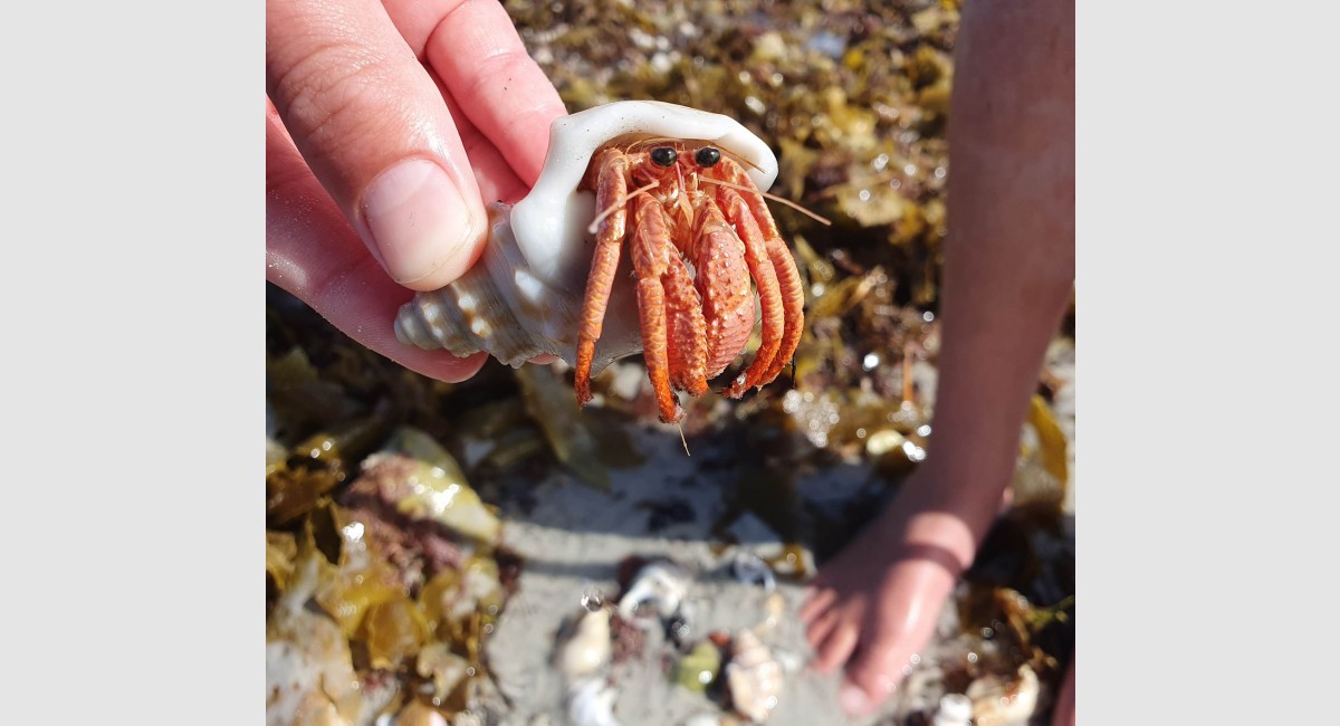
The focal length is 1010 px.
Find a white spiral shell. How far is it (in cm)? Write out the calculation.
Pixel: (562, 246)
Endpoints: (451, 353), (706, 112)
Apparent span = sqrt((706 - 451)^2 + (353 - 112)^2) = 351 px
Actual span: about 4.8 cm
Depth = focal length * actual span / apparent span = 1010 * 4.8 / 351 = 13.8 cm
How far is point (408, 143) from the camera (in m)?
0.131
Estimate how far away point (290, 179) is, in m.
0.169
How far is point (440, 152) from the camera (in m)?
0.133
